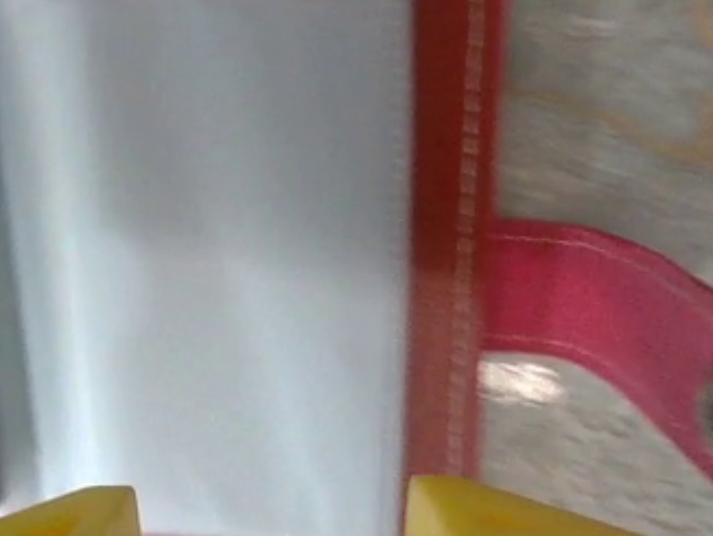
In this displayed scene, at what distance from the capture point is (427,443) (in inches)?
5.65

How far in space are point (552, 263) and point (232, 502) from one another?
0.229ft

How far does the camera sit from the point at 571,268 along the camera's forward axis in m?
0.130

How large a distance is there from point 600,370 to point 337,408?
4.2 centimetres

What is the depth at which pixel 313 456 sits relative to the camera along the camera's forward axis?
0.148m

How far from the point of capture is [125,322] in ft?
0.467

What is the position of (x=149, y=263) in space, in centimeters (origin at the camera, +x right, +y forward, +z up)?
(-3.4, 13.8, 0.1)

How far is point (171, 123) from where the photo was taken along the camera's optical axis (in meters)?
0.128

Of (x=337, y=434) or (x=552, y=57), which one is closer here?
(x=552, y=57)

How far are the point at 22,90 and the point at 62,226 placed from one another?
0.076 feet

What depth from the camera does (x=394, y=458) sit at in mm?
147

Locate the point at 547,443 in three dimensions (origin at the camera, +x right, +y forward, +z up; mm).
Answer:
(30, 144, -28)

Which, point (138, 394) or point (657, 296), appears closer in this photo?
point (657, 296)

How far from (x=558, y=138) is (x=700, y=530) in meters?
0.069

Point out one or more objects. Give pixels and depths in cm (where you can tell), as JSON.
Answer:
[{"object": "whitish clear window", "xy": [221, 241]}, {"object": "holder", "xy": [449, 110], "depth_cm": 12.3}]

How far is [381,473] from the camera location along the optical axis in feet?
0.488

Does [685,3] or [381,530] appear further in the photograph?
[381,530]

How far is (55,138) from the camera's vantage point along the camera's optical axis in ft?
0.430
